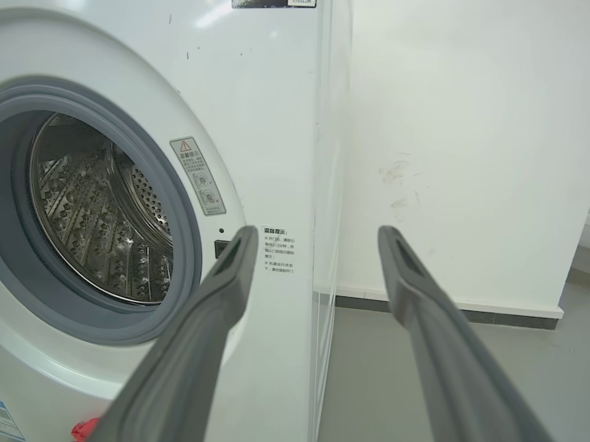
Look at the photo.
What's nearer the camera in this picture, pixel (346, 363) or pixel (287, 31)?
=> Pixel (287, 31), by the look of it.
which is deeper pixel (374, 19) or pixel (275, 176)
=> Pixel (374, 19), by depth.
Give the depth of pixel (122, 88) relative to the camera.
=> 30.0 cm.
Pixel (159, 91) — depth?
=> Looks like 29.1 cm.
What's the camera depth reading for pixel (176, 377)?
=> Maybe 6.4 cm.
I need the actual distance from pixel (159, 91) to pixel (176, 377), not the on-screen one.
=> Looks like 29.3 cm.
How far off is pixel (346, 363) from pixel (122, 88)?
=> The distance is about 77.4 cm.
Length of the straight line joining pixel (374, 19) and pixel (287, 31)?
=> It's about 66.3 cm.
